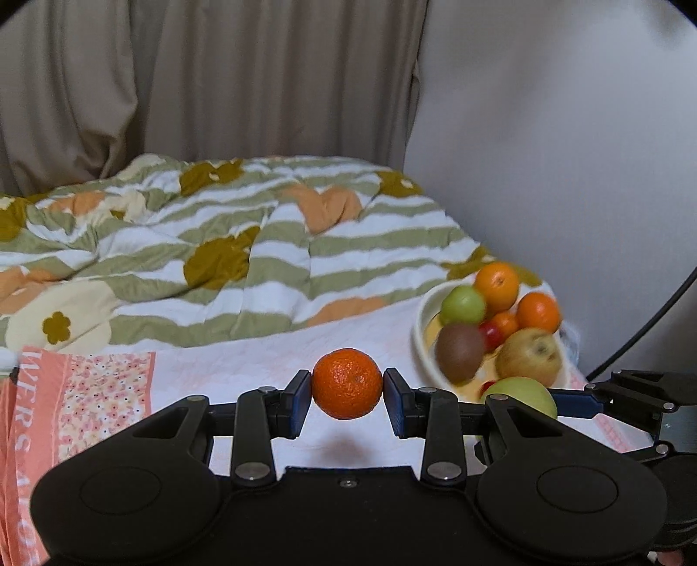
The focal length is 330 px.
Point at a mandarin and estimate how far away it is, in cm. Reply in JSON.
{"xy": [347, 383], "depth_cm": 14.1}
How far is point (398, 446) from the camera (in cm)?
26.4
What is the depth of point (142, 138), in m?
0.93
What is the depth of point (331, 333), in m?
0.36
